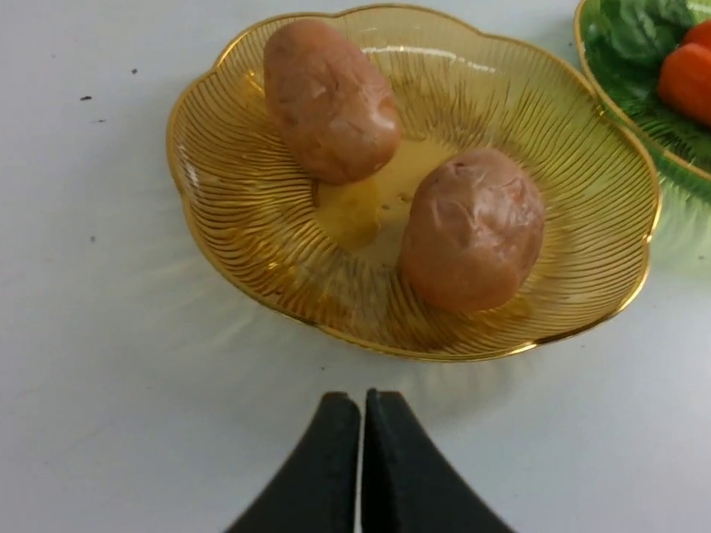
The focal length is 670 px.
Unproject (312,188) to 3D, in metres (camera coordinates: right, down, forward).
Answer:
(-0.023, -0.042, 0.360)

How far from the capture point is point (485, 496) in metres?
0.282

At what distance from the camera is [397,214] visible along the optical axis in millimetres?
357

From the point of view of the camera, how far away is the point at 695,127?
434mm

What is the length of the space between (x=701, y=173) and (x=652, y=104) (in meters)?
0.087

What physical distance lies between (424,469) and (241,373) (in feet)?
0.732

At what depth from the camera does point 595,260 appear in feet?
1.098

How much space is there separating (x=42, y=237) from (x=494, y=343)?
225mm

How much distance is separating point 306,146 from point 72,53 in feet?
0.602

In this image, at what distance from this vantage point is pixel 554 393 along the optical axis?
31.6cm

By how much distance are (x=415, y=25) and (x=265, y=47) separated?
0.320 ft

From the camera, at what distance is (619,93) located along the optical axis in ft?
1.415

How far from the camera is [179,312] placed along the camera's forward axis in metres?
0.316

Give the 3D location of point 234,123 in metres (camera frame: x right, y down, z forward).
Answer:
(-0.065, -0.076, 0.357)

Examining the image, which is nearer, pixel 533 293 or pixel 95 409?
pixel 95 409

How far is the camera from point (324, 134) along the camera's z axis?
323 millimetres

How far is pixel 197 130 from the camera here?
1.102 feet

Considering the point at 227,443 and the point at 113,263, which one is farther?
the point at 113,263

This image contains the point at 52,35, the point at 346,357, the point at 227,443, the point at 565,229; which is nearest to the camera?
the point at 227,443

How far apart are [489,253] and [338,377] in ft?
0.293

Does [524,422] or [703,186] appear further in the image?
[703,186]

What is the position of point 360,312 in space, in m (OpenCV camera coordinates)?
(0.002, 0.022, 0.314)

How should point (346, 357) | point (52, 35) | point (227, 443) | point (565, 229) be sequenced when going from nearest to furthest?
point (227, 443) < point (346, 357) < point (565, 229) < point (52, 35)
